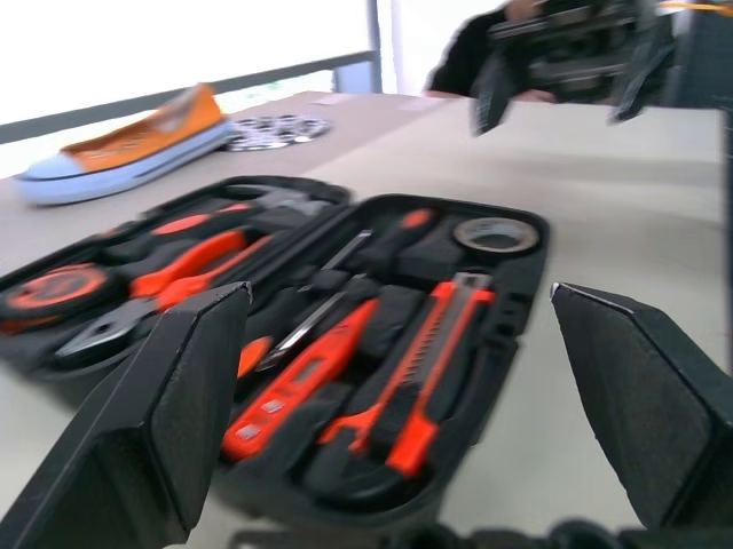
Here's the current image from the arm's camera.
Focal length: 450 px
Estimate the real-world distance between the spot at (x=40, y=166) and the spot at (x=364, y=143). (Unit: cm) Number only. 36.7
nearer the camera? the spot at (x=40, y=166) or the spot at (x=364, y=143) spot at (x=40, y=166)
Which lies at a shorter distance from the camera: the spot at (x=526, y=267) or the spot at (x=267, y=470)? spot at (x=267, y=470)
